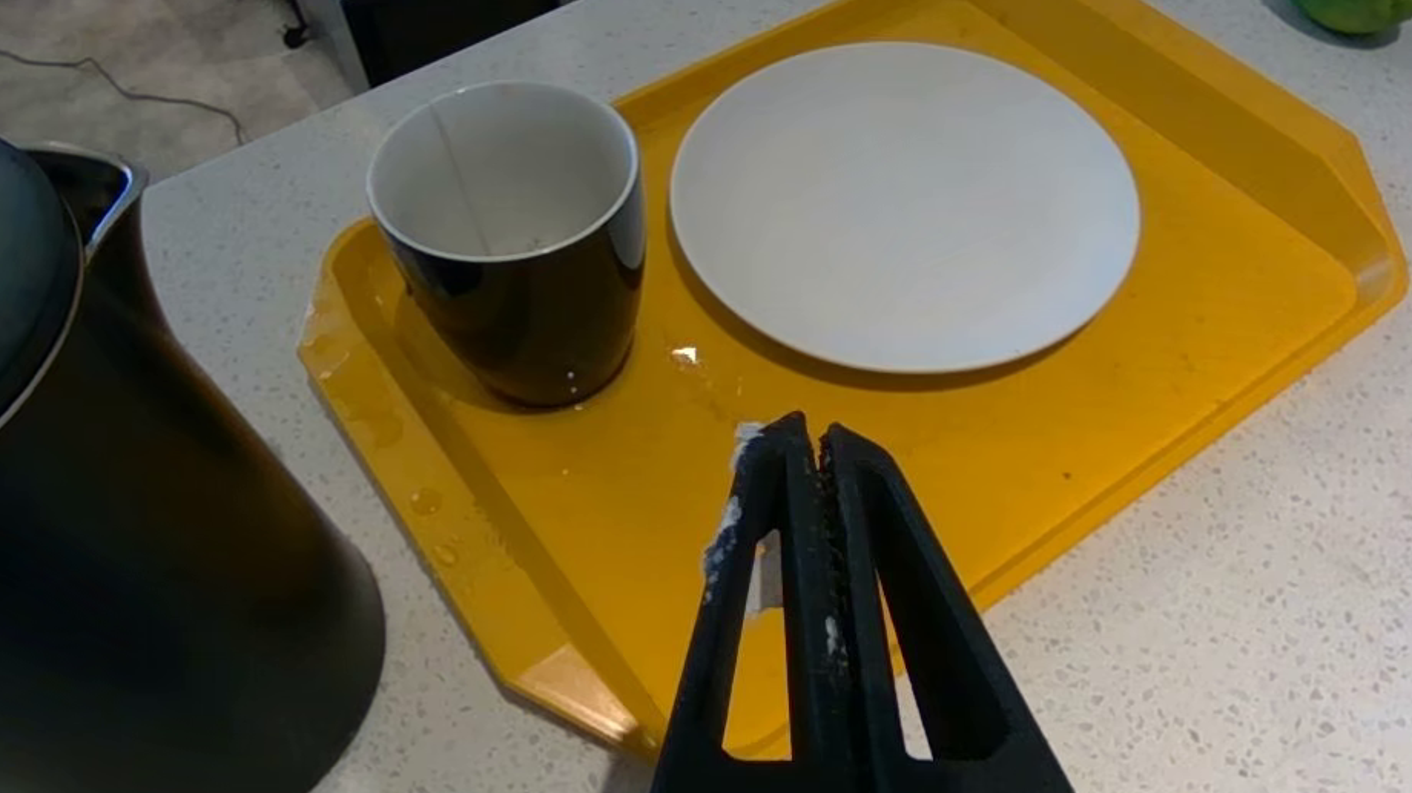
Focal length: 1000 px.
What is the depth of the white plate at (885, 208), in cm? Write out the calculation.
True size ≈ 20.6 cm
Opposite edges: (669, 208), (1141, 208)
Size in pixels = 1141 - 669 = 472 px
Distance from the camera = focal length × true size / size in pixels = 1000 × 20.6 / 472 = 43.6 cm
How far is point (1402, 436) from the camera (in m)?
0.394
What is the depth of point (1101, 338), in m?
0.419
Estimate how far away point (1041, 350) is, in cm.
41.5
